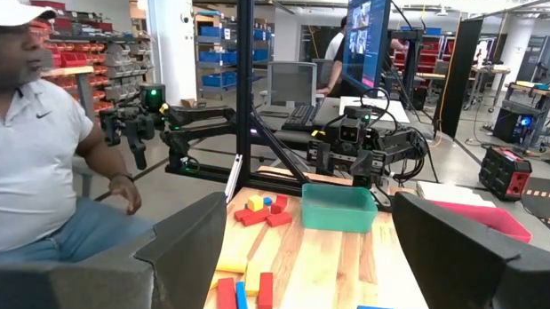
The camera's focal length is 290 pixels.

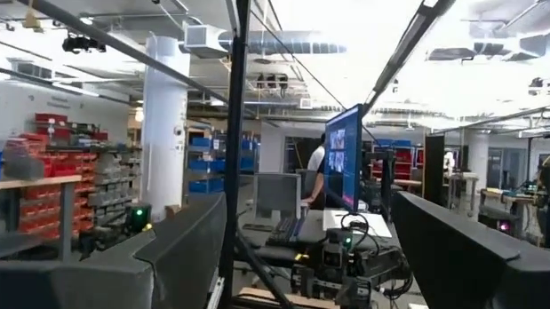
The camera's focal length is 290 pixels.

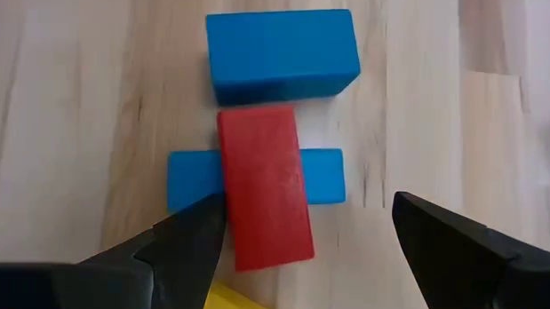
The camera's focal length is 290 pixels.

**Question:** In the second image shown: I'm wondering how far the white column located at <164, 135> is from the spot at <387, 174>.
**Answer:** 2.90 m.

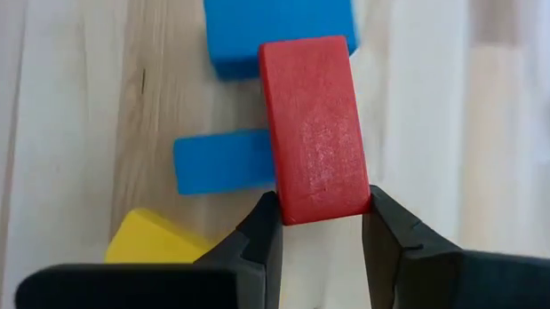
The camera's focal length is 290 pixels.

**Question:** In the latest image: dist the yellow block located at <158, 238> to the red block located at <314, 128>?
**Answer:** 0.08 m.

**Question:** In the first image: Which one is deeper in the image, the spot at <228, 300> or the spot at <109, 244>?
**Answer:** The spot at <109, 244>.

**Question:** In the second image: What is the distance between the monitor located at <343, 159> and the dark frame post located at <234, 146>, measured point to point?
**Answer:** 0.58 m.

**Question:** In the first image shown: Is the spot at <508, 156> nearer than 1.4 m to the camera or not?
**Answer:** No.

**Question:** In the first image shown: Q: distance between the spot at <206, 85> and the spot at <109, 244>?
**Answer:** 4.47 m.

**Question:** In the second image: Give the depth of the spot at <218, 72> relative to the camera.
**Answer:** 4.77 m.

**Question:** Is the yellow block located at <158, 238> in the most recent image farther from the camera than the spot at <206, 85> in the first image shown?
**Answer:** No.

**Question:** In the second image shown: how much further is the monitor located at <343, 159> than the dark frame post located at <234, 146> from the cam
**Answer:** 0.41 m.

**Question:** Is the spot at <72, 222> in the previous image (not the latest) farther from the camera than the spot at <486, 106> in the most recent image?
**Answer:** No.

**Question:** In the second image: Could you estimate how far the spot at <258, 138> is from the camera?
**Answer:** 4.98 m.

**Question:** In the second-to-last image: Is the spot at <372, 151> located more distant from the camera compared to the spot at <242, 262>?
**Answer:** Yes.

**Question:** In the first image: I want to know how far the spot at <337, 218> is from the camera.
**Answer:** 0.70 m.

